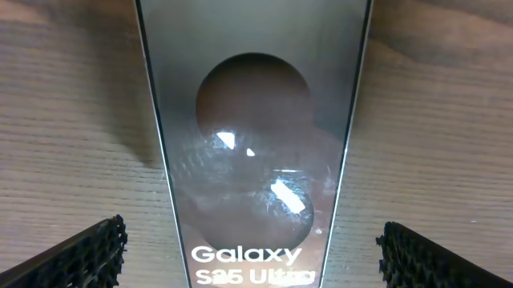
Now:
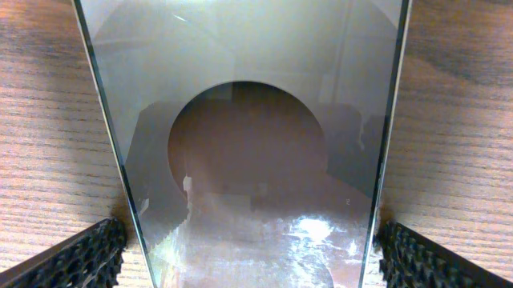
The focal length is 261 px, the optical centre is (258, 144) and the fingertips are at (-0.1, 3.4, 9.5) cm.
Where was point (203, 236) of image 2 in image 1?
[215, 176]
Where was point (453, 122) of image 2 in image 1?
[400, 88]
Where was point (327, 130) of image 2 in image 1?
[313, 91]
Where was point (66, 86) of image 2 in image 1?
[112, 53]
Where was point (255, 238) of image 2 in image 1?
[257, 175]
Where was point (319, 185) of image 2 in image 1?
[304, 134]
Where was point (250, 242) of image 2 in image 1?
[252, 178]
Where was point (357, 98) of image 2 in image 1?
[334, 65]
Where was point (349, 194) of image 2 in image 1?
[328, 140]
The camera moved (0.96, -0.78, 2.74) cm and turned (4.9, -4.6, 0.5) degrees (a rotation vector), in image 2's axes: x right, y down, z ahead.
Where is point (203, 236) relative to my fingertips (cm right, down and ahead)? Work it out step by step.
In image 1: (215, 176)
Lens distortion: small
With the camera's turn undone = (215, 176) rotated by (-4.9, 4.6, -0.5) degrees = (236, 199)
Disparity in y = 199 - 236 = -37 px
Pixels from centre = 199 - 144 = 55 px
Depth = (focal length * move down - pixels from centre * move ahead) / disparity = (261 * (-0.78) - 55 * 2.74) / (-37) = (-203.58 - 150.7) / (-37) = -354.28 / (-37) = 9.6 cm
Right of the camera = (x - centre x) * depth / focal length = (203 - 258) * 9.6 / 261 = -2.0 cm
Down from the camera = (y - centre y) * depth / focal length = (236 - 144) * 9.6 / 261 = 3.4 cm
Offset = (right, down, depth) - fingertips = (-2.0, 3.4, 9.6) - (-0.1, 3.4, 9.5) = (-1.9, 0.0, 0.1) cm
Would the fingertips close on that exact spot? yes
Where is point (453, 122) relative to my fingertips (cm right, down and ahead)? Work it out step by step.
In image 1: (400, 88)
Lens distortion: small
With the camera's turn undone = (400, 88) rotated by (-4.9, 4.6, -0.5) degrees = (426, 107)
Disparity in x = 426 - 453 = -27 px
Pixels from centre = 426 - 258 = 168 px
Depth = (focal length * move right - pixels from centre * move ahead) / disparity = (261 * 0.96 - 168 * 2.74) / (-27) = (250.56 - 460.32) / (-27) = -209.76 / (-27) = 7.8 cm
Right of the camera = (x - centre x) * depth / focal length = (453 - 258) * 7.8 / 261 = 5.8 cm
Down from the camera = (y - centre y) * depth / focal length = (122 - 144) * 7.8 / 261 = -0.7 cm
Offset = (right, down, depth) - fingertips = (5.8, -0.7, 7.8) - (-0.1, 3.4, 9.5) = (5.9, -4.1, -1.7) cm
Would the fingertips close on that exact spot? no
